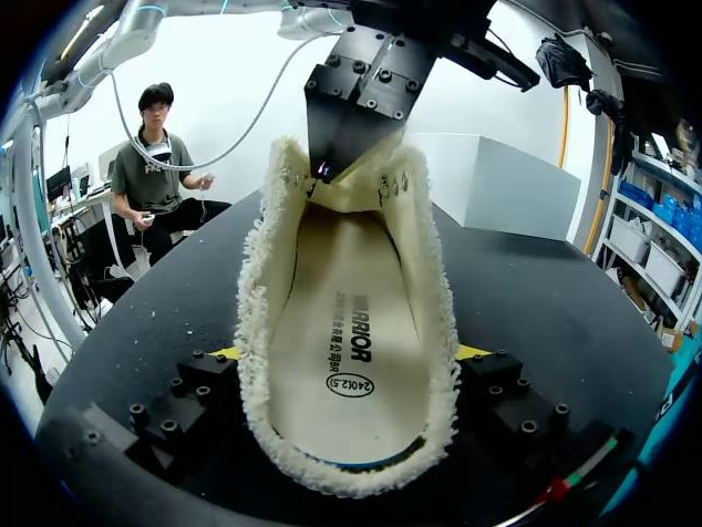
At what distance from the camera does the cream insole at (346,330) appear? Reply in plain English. I'd estimate 11.2cm.
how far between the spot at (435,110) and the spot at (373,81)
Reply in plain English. Roughly 156.7cm.
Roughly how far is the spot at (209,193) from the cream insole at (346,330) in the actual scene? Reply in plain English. I'd say 187.3cm.
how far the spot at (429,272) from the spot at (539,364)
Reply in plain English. Roughly 11.9cm.
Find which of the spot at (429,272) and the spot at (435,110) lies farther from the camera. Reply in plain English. The more distant is the spot at (435,110).
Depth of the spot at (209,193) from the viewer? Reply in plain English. About 151.7cm from the camera.
